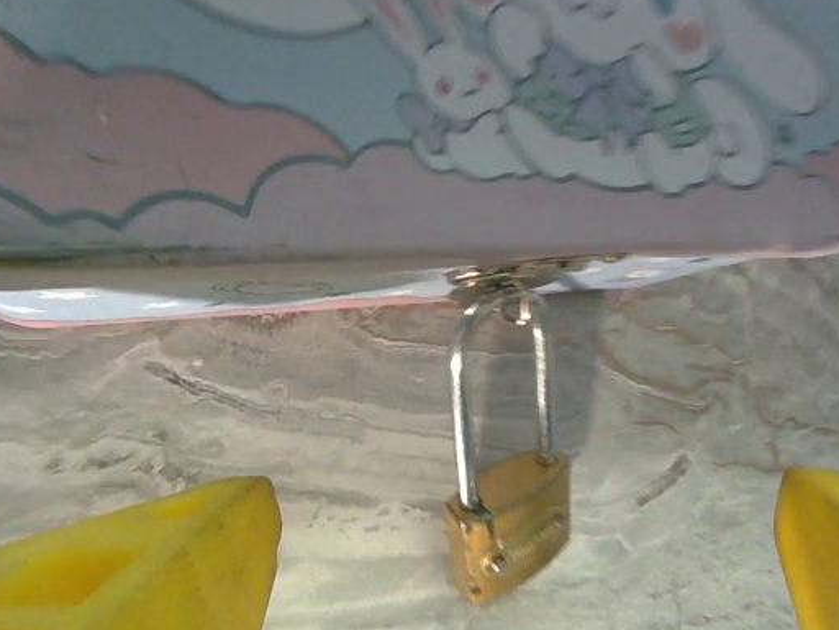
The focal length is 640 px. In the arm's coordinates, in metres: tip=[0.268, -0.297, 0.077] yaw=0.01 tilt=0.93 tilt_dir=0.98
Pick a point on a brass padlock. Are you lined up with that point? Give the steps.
Brass padlock: at (508, 511)
Going straight down, the gripper lands at: (348, 481)
Error right in the picture ~ 0.026 m
Error up in the picture ~ -0.005 m
Picture right, in the arm's axes = (cos(yaw), sin(yaw)) = (cos(0.01), sin(0.01)) = (1.000, 0.010)
Picture up, in the arm's axes = (-sin(yaw), cos(yaw)) = (-0.010, 1.000)
Move = error right * picture right + error up * picture up = 0.026 * (1.000, 0.010) + (-0.005) * (-0.010, 1.000) = (0.026, -0.005) m
Goal = tip + move = (0.268, -0.297) + (0.026, -0.005) = (0.294, -0.302) m
Distance to move = sqrt(0.026**2 + (-0.005)**2) = 0.026 m
Lined up (within 0.02 m)? 0.026 >= 0.02, so no
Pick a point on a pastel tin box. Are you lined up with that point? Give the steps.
Pastel tin box: at (274, 89)
Going straight down, the gripper lands at: (348, 481)
Error right in the picture ~ -0.043 m
Error up in the picture ~ 0.046 m
Picture right, in the arm's axes = (cos(yaw), sin(yaw)) = (cos(0.01), sin(0.01)) = (1.000, 0.010)
Picture up, in the arm's axes = (-sin(yaw), cos(yaw)) = (-0.010, 1.000)
Move = error right * picture right + error up * picture up = -0.043 * (1.000, 0.010) + 0.046 * (-0.010, 1.000) = (-0.043, 0.046) m
Goal = tip + move = (0.268, -0.297) + (-0.043, 0.046) = (0.225, -0.251) m
Distance to move = sqrt((-0.043)**2 + 0.046**2) = 0.063 m
Lined up (within 0.02 m)? 0.063 >= 0.02, so no
